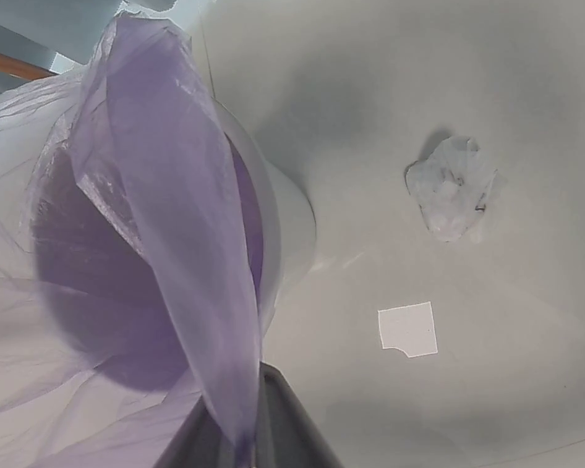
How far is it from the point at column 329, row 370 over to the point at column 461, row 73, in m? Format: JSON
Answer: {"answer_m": 0.41}
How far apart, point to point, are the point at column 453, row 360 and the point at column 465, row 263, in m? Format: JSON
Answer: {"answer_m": 0.12}
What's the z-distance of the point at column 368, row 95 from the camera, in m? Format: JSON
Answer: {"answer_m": 0.38}
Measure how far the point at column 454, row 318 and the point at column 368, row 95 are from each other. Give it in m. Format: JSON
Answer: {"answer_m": 0.29}
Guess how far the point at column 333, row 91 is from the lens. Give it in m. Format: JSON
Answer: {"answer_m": 0.40}
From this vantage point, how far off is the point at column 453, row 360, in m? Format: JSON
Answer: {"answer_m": 0.37}
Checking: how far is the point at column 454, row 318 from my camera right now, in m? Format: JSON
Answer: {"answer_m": 0.37}
